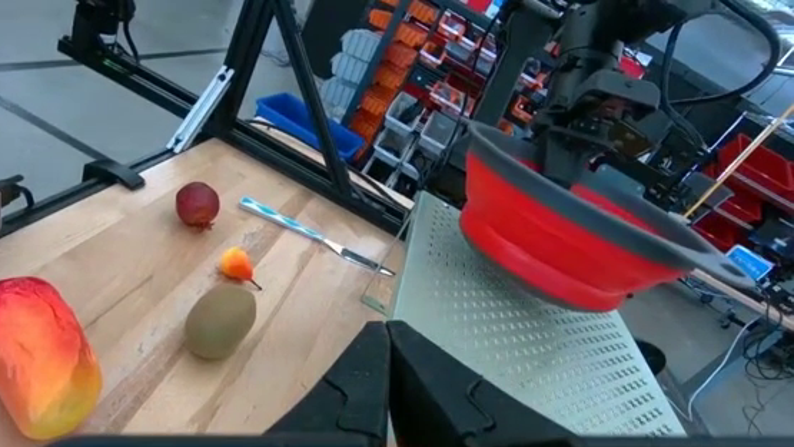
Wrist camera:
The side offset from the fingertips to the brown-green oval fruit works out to 10.4 centimeters left.
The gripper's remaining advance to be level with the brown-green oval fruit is 23.7 centimeters.
